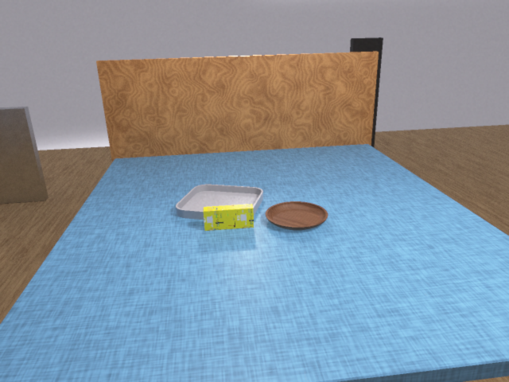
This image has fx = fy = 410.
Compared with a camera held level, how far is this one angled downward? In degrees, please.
Roughly 21°.

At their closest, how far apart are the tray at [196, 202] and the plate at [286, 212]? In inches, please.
Roughly 1.2 in.

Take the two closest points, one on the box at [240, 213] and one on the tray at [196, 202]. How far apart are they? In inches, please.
Roughly 0.3 in.

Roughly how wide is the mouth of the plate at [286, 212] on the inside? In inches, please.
Roughly 5.2 in.

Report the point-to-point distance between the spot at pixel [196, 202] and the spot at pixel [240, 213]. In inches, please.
Roughly 7.5 in.

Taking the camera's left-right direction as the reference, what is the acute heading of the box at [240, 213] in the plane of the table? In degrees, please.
Roughly 6°.

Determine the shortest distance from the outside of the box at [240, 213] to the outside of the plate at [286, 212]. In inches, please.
Roughly 1.1 in.

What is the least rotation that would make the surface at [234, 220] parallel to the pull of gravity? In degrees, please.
Roughly 0°.

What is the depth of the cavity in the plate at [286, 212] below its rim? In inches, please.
Roughly 0.5 in.

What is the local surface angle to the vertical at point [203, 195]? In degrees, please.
Roughly 89°.

